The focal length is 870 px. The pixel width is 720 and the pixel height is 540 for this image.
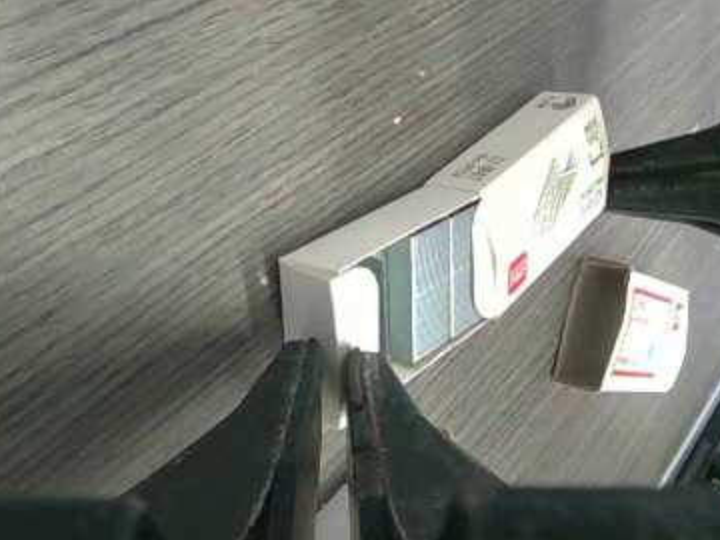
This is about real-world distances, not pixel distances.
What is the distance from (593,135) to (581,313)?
2.78 inches

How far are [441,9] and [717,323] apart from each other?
28.9 centimetres

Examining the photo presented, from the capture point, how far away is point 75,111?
0.112 m

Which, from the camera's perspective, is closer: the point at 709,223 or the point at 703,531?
the point at 703,531

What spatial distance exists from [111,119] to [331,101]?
47 mm

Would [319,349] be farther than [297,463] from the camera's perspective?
Yes

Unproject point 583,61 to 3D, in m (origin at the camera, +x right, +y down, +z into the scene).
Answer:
(0.060, -0.056, 0.233)

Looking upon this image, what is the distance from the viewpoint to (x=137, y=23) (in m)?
0.117

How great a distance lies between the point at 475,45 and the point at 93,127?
99 mm

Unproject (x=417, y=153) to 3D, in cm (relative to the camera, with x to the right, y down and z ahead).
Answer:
(1.2, -2.4, 17.9)

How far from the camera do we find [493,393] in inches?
9.11

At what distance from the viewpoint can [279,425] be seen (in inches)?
4.06

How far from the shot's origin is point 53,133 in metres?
0.110

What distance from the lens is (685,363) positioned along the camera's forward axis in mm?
378

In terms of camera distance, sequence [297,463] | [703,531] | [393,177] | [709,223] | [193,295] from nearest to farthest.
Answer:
[703,531] → [297,463] → [193,295] → [393,177] → [709,223]

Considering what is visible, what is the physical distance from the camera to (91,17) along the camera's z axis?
0.111 metres

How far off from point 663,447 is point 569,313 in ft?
0.494

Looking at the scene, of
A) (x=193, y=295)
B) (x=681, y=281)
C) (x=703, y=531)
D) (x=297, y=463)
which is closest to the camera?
(x=703, y=531)

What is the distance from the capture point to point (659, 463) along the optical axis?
0.378m

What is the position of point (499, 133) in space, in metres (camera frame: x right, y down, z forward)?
(0.032, -0.031, 0.197)

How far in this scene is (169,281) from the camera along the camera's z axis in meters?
0.131

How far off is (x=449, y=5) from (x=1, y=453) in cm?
12.0

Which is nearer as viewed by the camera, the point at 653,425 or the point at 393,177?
the point at 393,177
